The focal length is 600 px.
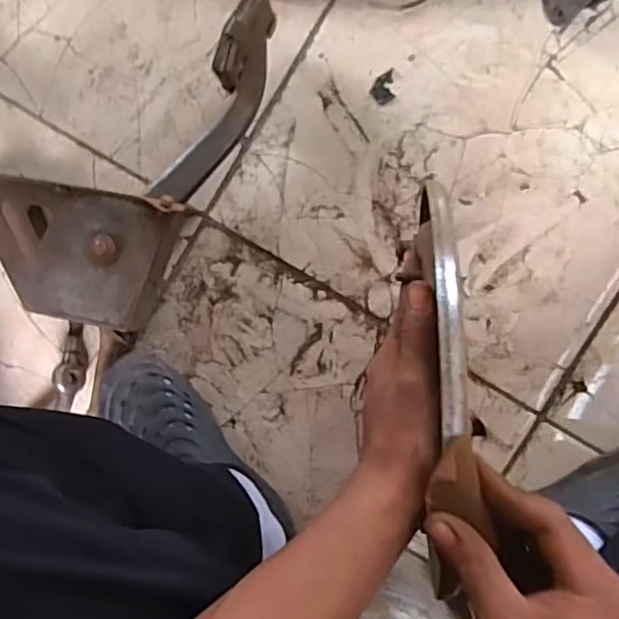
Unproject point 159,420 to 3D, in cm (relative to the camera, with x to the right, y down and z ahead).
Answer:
(-15.0, 11.0, 58.6)

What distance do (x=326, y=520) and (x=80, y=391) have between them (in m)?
0.39

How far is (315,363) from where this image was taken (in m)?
0.65

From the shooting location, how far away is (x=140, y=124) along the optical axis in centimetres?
64.0

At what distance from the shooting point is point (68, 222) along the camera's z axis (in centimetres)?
56.7

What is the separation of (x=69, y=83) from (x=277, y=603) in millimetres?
570

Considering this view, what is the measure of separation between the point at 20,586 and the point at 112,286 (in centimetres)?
32.8

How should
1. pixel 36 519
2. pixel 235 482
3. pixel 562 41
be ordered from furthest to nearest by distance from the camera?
1. pixel 562 41
2. pixel 235 482
3. pixel 36 519

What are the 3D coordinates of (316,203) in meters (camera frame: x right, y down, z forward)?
(0.004, -0.111, 0.642)

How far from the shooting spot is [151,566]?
36.5cm

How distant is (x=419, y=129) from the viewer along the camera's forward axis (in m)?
0.64

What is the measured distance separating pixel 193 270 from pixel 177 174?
11.1 cm

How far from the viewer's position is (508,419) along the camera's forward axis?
64.2 cm

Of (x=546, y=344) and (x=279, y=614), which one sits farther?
(x=546, y=344)

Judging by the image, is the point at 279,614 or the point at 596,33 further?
the point at 596,33

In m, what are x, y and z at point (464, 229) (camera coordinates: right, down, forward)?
(0.154, -0.082, 0.641)

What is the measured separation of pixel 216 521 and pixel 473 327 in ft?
1.05

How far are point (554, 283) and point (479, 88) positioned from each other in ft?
0.69

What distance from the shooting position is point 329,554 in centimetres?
33.2

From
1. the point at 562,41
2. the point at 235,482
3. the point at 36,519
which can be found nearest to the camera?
the point at 36,519

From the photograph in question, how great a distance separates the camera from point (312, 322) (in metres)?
0.65

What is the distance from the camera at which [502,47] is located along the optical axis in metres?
0.64

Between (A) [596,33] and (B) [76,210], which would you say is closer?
(B) [76,210]
